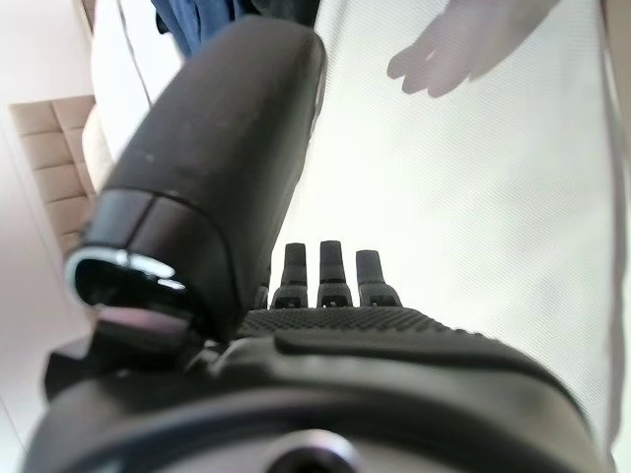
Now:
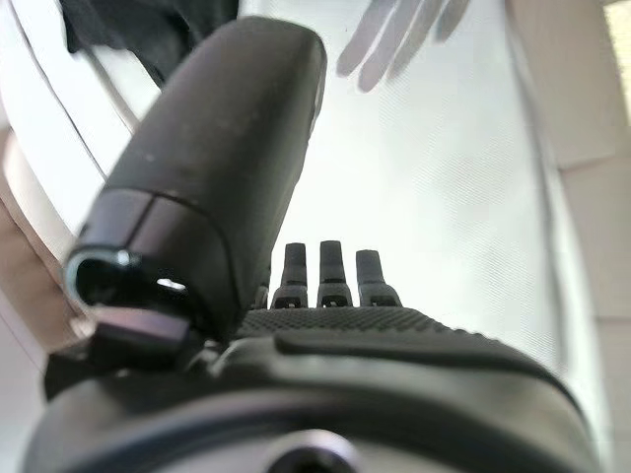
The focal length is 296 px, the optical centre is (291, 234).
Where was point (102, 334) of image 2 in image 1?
on the gripper
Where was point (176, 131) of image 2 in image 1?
on the gripper
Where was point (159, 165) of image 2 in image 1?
on the gripper
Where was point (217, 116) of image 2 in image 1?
on the gripper
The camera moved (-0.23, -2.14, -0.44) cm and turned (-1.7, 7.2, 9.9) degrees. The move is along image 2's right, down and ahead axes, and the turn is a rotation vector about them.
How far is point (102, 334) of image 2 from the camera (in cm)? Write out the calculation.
Same point in image 1: it moves with the camera, so can't triangulate
Depth by eye ~ 5.3 cm
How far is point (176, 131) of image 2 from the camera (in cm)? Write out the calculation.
Same point in image 1: it moves with the camera, so can't triangulate
Depth by eye ~ 5.7 cm
